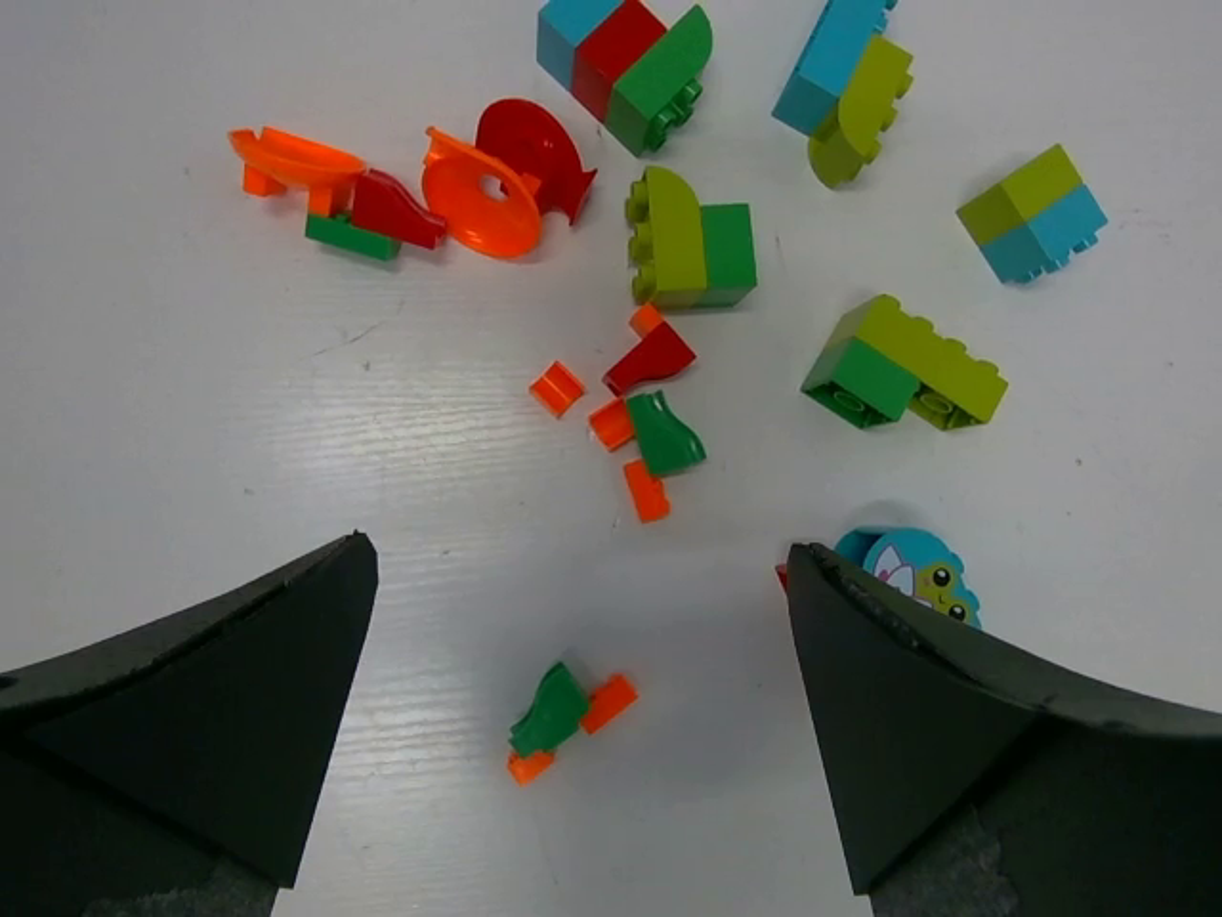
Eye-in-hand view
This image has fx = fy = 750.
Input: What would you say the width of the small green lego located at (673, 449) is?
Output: 1.9 centimeters
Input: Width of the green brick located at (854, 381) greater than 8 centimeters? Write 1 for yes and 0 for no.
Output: 0
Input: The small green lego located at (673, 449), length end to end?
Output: 3.2 centimeters
